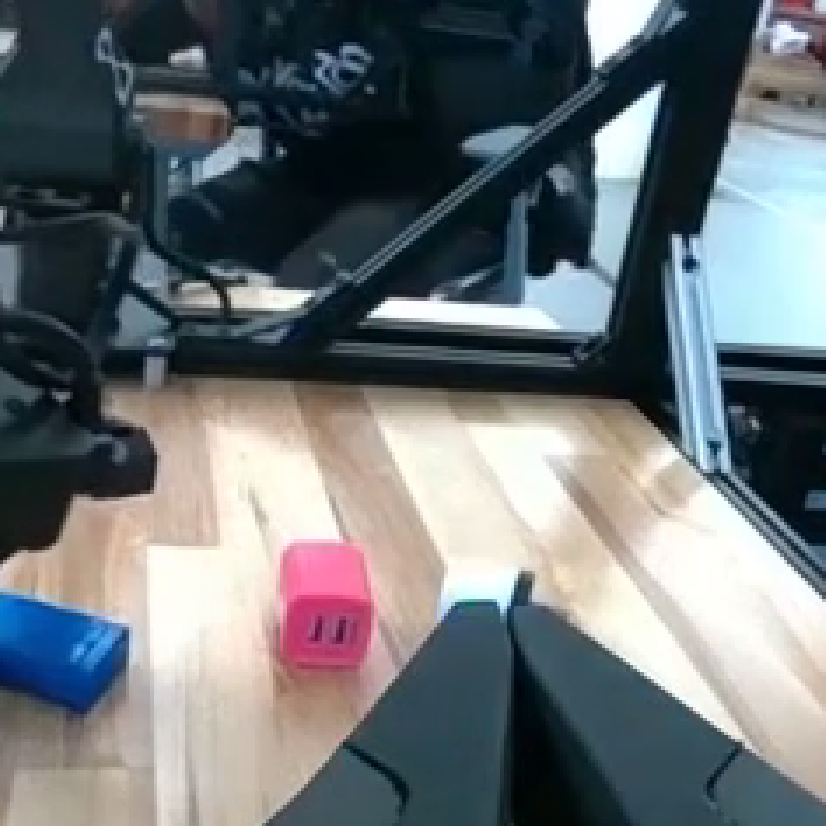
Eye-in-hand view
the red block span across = 3.4 centimetres
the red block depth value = 41.7 centimetres
